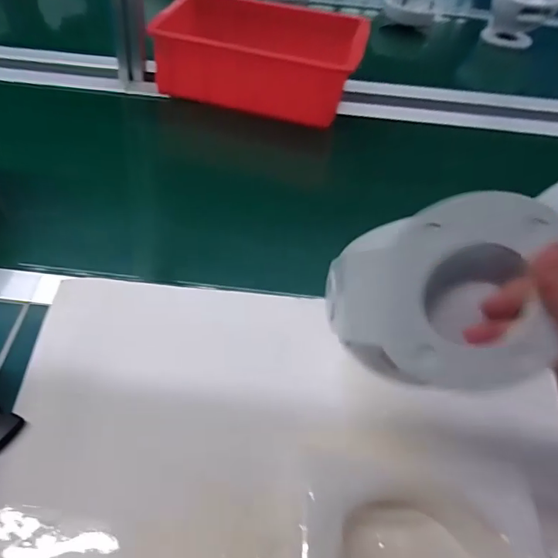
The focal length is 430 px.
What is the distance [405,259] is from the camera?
9.04 inches

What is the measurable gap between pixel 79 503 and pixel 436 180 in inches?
29.23

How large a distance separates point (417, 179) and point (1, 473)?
0.76 meters

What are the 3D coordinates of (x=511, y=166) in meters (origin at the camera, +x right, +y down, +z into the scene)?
(0.338, -0.157, 0.771)

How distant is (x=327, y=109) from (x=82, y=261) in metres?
0.50

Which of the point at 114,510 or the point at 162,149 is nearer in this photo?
the point at 114,510

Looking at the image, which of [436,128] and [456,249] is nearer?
[456,249]

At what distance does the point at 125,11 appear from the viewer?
64.8 cm

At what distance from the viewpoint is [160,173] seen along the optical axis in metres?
0.81

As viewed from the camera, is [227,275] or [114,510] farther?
[227,275]

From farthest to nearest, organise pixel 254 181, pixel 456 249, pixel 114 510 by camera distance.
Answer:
pixel 254 181 > pixel 114 510 > pixel 456 249

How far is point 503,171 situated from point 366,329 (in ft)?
2.08

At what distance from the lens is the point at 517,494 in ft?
0.94

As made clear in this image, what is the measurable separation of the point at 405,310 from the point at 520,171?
637 millimetres

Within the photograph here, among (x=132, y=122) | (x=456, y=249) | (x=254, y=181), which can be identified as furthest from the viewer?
(x=254, y=181)

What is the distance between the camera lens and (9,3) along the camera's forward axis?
3.204 ft

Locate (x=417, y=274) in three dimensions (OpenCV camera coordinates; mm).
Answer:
(63, 1, 226)

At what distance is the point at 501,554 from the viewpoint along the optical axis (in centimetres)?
26.5

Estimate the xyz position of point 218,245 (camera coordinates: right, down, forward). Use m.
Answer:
(-0.131, -0.062, 0.873)

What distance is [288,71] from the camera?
25.58 inches

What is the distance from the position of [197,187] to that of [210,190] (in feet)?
0.09

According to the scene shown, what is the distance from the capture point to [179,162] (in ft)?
2.67

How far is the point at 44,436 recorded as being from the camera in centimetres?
28.2
